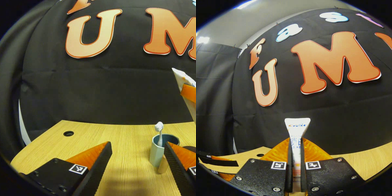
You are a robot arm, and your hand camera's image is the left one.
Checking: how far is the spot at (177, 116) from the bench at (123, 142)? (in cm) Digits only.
33.1
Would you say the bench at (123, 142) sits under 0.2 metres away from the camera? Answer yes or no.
no
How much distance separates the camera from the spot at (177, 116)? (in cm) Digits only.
42.6
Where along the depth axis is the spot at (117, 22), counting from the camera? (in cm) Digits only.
36.8
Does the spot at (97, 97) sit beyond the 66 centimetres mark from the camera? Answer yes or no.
no
